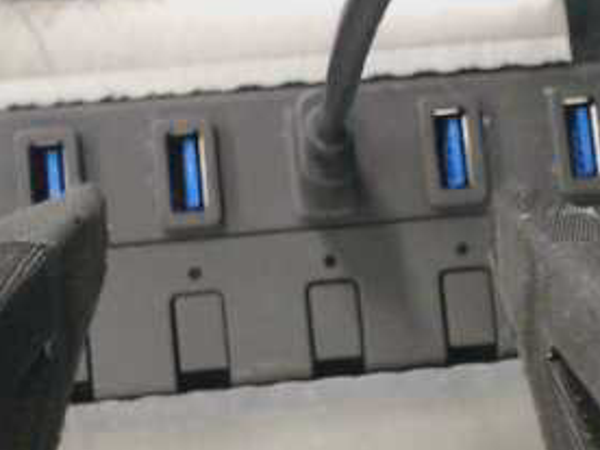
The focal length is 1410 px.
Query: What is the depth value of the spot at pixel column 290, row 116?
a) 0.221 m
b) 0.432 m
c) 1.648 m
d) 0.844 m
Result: a) 0.221 m
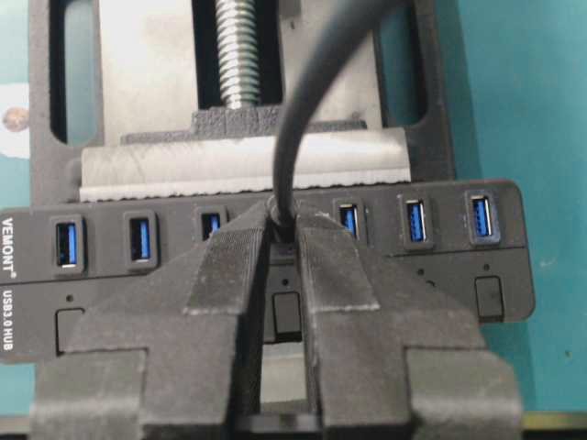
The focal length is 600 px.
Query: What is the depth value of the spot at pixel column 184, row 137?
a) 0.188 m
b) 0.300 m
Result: a) 0.188 m
